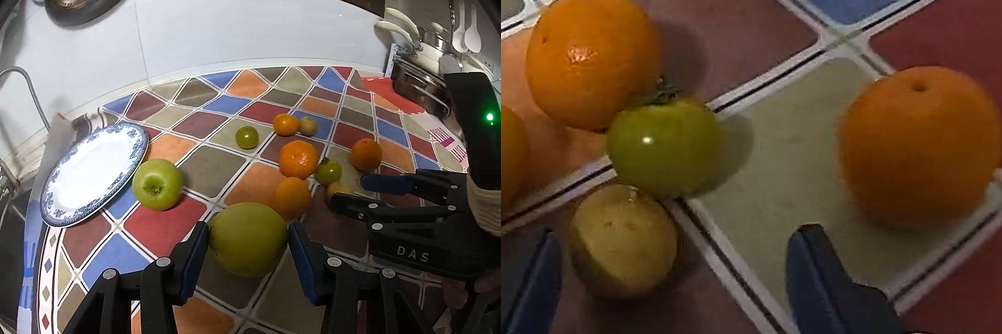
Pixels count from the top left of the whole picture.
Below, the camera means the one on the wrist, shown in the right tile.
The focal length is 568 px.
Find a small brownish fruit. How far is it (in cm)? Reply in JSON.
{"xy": [622, 241], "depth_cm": 12.3}
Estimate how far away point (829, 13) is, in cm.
19.1
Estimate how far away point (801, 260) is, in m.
0.104
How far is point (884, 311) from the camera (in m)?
0.085
